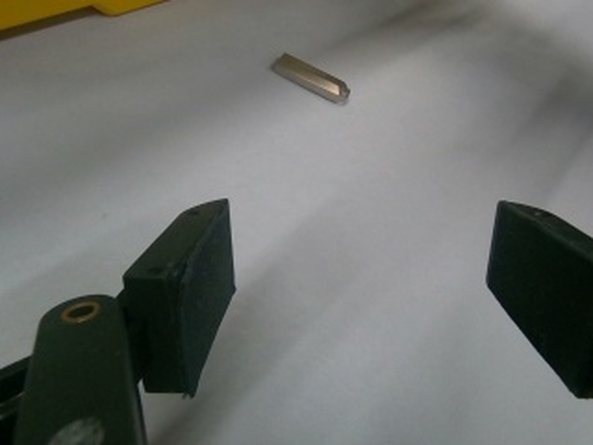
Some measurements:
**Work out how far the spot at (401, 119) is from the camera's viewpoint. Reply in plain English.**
Along the camera's viewing axis, the spot at (401, 119) is 20.9 cm out.

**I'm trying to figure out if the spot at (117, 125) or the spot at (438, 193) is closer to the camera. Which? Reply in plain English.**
In the depth comparison of the spot at (117, 125) and the spot at (438, 193), the closer one is the spot at (117, 125).

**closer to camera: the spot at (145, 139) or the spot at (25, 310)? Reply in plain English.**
The nearer to the camera, of the spot at (145, 139) and the spot at (25, 310), is the spot at (25, 310).

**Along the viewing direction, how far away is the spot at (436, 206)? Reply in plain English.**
Looking through the camera, the spot at (436, 206) is about 18.5 cm away.

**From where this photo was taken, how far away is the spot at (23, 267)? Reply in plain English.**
The spot at (23, 267) has a depth from the camera of 12.4 cm.

